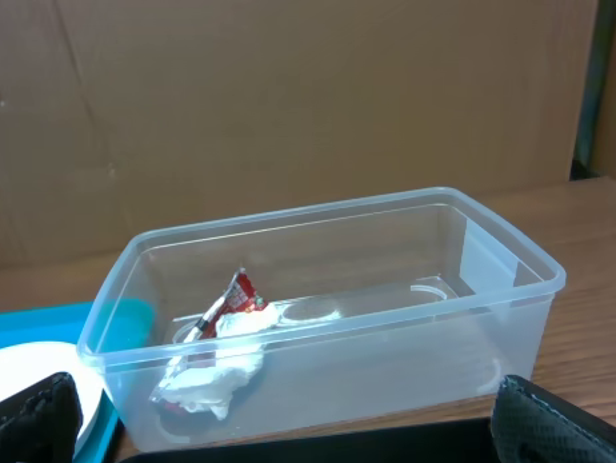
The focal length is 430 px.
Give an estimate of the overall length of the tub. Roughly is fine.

30 centimetres.

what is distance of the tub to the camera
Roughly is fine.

44 centimetres.

